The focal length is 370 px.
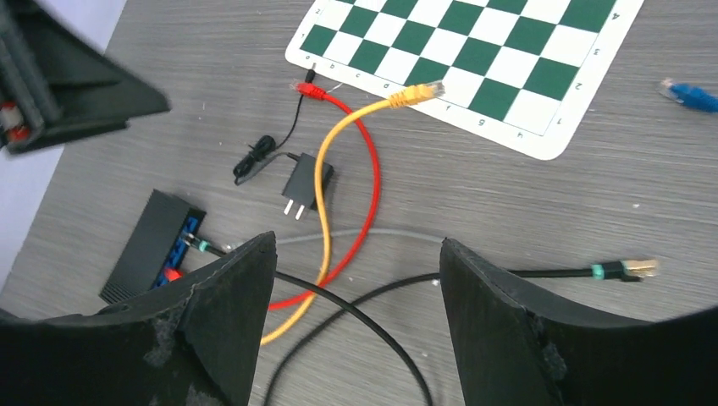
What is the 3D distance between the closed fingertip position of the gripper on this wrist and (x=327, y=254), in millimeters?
216

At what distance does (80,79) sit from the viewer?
8.40 inches

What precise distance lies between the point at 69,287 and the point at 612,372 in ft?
1.98

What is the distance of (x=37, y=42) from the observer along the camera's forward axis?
0.661ft

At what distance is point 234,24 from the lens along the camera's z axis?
0.50 meters

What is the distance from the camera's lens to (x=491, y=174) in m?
0.34

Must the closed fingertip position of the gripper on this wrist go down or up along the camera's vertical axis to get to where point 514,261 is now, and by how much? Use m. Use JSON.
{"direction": "down", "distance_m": 0.032}

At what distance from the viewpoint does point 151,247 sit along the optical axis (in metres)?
0.41

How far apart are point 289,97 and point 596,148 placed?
32.2 cm

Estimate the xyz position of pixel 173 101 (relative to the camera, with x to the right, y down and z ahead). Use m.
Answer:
(-0.256, -0.141, 0.498)

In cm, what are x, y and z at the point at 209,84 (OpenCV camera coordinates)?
(-20.2, -16.0, 48.5)

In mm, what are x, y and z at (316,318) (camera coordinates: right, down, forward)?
(-44, 111, 357)

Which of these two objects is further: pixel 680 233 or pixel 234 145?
pixel 234 145

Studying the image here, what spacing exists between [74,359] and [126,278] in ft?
1.42

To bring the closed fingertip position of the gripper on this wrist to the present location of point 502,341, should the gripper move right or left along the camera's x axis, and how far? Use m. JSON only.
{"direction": "right", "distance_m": 0.035}

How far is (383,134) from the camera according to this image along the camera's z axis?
0.38 metres

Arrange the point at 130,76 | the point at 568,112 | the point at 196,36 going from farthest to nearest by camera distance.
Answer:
1. the point at 196,36
2. the point at 568,112
3. the point at 130,76

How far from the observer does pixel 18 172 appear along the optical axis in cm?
56.1

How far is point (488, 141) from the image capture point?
0.34 metres

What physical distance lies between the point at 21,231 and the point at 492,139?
0.71m

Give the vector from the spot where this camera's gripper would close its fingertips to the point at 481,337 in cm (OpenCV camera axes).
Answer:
(3.5, 1.9, -5.2)

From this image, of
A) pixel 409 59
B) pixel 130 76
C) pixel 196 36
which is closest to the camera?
pixel 130 76

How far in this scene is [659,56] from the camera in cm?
31.4

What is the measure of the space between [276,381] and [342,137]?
25.5 centimetres

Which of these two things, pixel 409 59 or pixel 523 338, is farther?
pixel 409 59

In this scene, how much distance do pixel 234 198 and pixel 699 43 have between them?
466mm

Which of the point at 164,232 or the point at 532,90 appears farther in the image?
the point at 164,232
